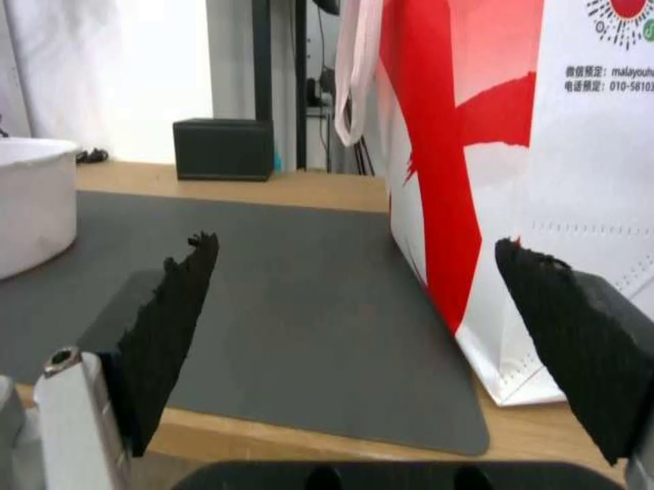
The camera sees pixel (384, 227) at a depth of 50 centimeters.
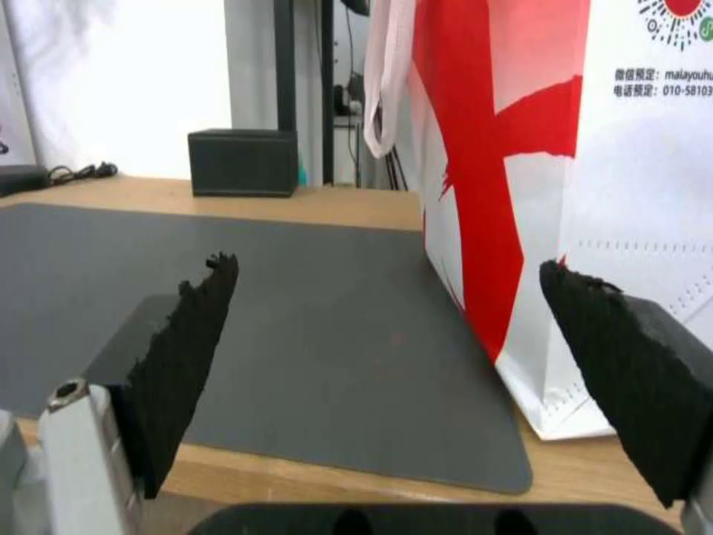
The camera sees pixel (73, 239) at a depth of 52 centimeters.
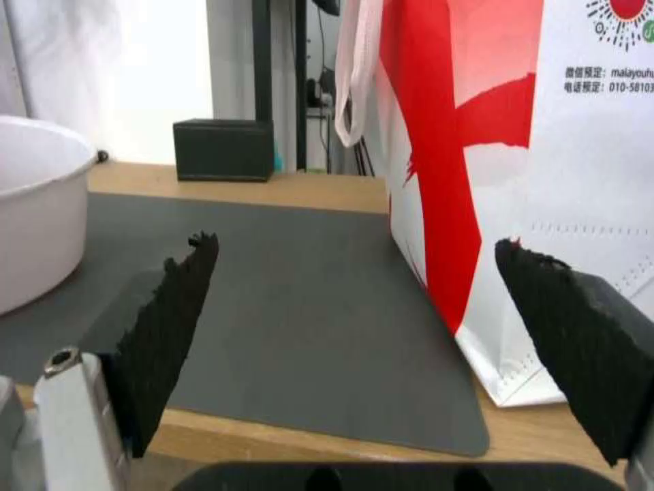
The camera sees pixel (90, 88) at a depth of 88 centimeters.
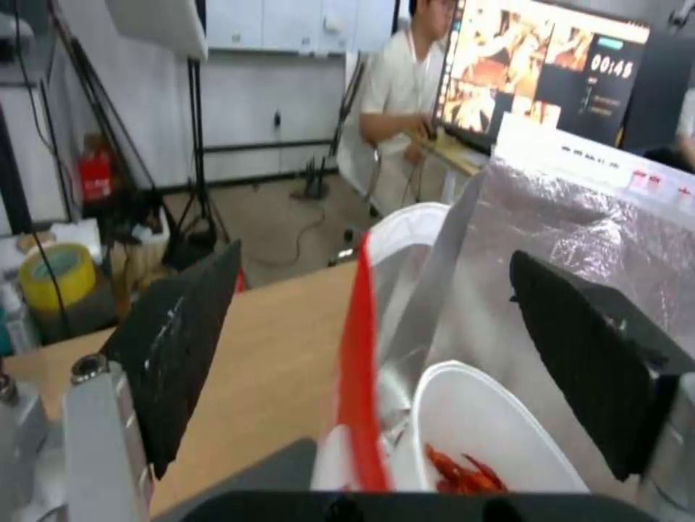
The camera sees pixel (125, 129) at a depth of 232 centimeters.
